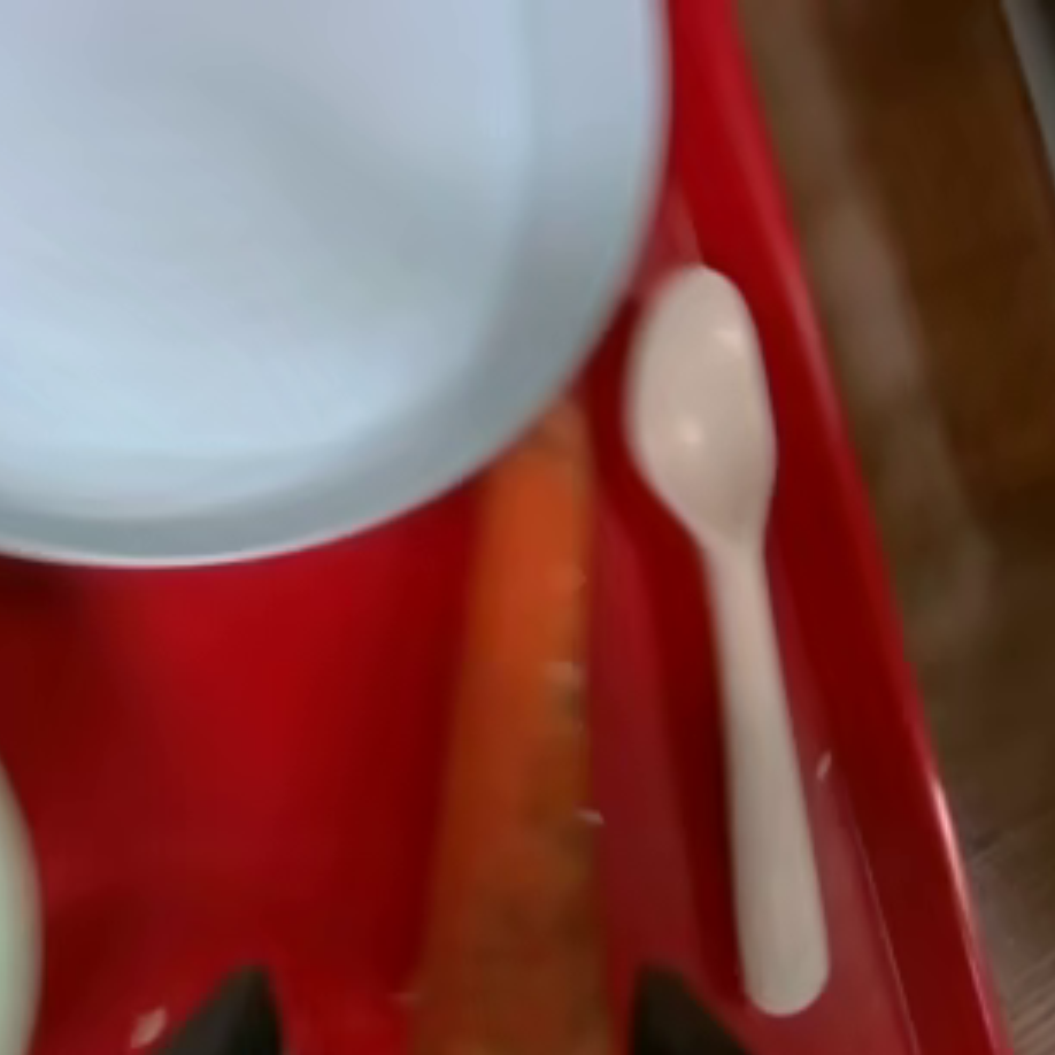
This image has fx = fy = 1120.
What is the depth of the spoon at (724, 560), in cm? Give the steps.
Real span ~ 15.9 cm
Endpoints: (672, 282), (809, 1003)
Apparent span = sqrt((809 - 672)**2 + (1003 - 282)**2) = 734 px
Distance from the camera = focal length * real span / apparent span = 1120 * 15.9 / 734 = 24.3 cm
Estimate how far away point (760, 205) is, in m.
0.232
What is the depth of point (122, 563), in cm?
18.4
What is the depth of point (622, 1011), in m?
0.234
